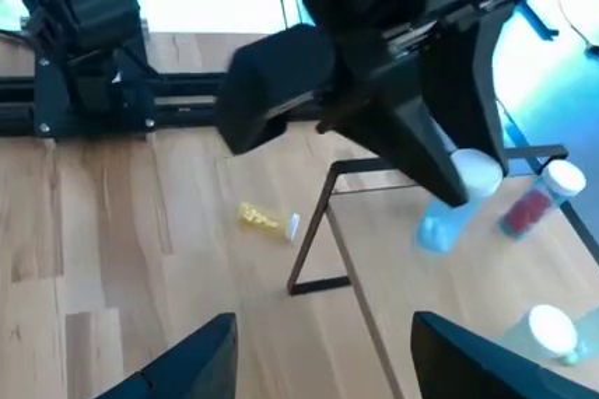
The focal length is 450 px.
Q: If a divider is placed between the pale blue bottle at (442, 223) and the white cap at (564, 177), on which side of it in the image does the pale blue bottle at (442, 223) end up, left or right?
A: left
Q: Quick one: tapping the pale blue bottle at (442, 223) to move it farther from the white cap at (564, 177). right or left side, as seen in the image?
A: right
